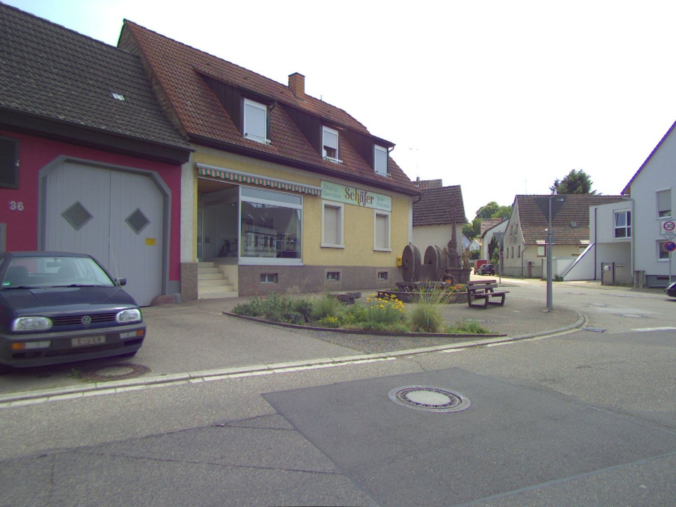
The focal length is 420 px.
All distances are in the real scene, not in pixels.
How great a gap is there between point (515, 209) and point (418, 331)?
47.4m

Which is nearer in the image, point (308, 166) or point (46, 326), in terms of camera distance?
point (46, 326)

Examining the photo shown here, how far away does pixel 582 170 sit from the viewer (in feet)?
210

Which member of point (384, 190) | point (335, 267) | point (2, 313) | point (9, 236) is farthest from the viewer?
point (384, 190)

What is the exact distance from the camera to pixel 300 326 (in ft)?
27.4

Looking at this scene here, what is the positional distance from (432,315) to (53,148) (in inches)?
377

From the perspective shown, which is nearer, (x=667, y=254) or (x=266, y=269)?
(x=266, y=269)

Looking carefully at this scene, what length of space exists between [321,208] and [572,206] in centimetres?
4351

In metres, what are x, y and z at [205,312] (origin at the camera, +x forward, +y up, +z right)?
(9.80, -1.36, -3.18)

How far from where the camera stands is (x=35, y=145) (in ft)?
31.1

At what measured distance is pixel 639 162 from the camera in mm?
28670

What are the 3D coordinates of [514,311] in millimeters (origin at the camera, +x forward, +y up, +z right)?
(11442, -1498, 4731)

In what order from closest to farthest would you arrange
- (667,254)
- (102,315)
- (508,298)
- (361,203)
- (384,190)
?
(102,315) → (508,298) → (361,203) → (384,190) → (667,254)

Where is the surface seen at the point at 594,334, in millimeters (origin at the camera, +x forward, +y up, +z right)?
(8471, -1536, 5053)

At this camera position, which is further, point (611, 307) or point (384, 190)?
point (384, 190)

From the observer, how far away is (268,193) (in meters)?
16.1

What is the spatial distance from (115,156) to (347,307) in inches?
286

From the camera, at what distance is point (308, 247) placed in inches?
639

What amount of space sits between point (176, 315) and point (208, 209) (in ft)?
29.3

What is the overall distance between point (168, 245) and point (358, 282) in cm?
883

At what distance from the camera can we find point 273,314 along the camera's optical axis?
8.91 m

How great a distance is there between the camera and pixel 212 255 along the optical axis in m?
17.6

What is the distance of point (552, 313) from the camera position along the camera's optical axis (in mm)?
11247
